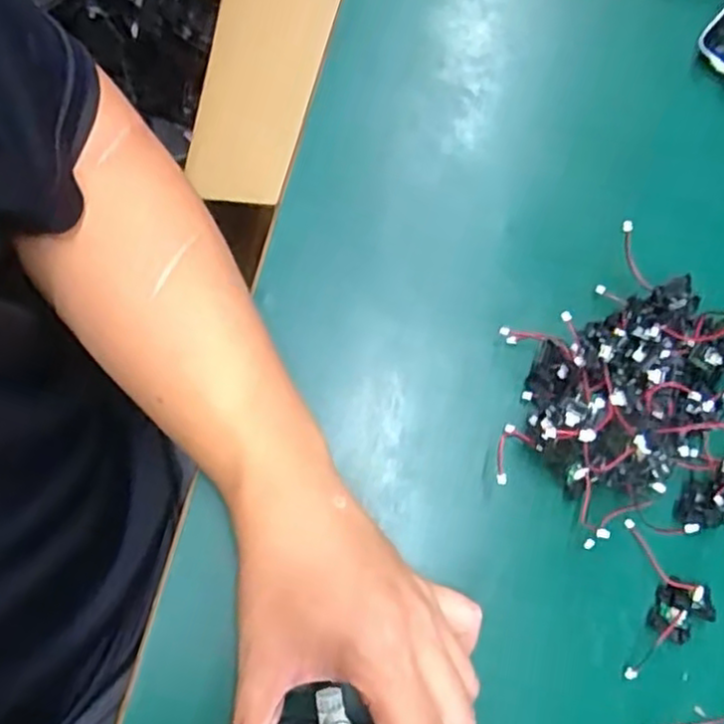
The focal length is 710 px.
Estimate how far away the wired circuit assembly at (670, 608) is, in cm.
37.7
